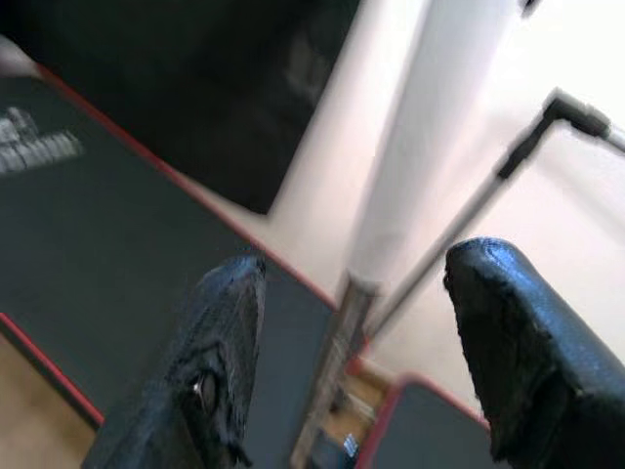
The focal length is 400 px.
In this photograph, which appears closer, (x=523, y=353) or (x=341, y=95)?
(x=523, y=353)

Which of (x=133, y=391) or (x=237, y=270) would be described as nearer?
(x=133, y=391)

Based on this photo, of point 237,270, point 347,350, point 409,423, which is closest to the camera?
point 237,270

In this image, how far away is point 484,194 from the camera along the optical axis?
521mm

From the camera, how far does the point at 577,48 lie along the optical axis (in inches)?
18.96

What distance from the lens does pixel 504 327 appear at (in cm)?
7.2

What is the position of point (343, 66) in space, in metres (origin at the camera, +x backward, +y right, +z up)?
(-0.588, 0.043, 0.245)

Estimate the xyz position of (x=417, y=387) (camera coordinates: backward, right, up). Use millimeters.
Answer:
(-496, 131, -200)

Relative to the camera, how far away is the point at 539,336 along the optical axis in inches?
2.46

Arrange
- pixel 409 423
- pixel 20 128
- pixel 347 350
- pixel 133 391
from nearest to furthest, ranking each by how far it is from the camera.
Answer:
pixel 133 391 → pixel 347 350 → pixel 409 423 → pixel 20 128

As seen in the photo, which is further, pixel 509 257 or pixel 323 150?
pixel 323 150

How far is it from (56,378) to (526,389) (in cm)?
39.8

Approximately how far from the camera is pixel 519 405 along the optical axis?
66mm

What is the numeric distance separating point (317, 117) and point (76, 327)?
0.45 metres

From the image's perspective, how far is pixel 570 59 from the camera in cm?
48.9

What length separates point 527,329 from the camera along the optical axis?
2.56 inches

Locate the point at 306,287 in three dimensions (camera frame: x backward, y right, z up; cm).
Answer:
(-51.3, -1.1, -7.6)

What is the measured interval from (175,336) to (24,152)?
1.899 feet

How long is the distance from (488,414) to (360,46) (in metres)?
0.57

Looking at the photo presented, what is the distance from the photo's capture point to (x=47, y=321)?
14.56 inches

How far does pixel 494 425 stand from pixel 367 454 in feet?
1.26

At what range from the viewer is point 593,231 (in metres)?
0.60
